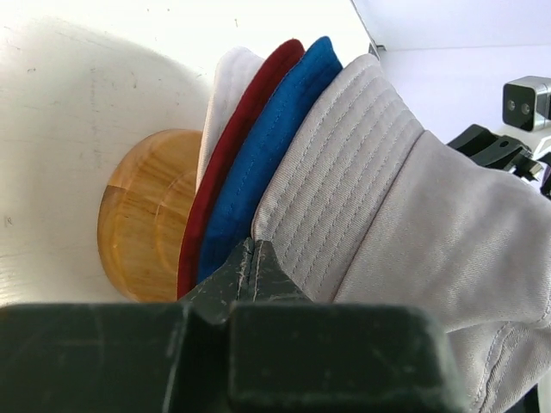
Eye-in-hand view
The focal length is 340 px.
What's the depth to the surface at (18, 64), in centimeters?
The camera is separated from the surface at (18, 64) by 17.8 cm.
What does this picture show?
A black gripper reaches toward a stack of red, blue and grey fabric items, which look like caps, beside a round wooden object on a white surface.
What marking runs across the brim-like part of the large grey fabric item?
It has several parallel rows of stitching.
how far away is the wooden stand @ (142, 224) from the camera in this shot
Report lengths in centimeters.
The distance from the camera to the wooden stand @ (142, 224) is 24.4 cm.
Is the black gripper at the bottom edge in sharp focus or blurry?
Blurry
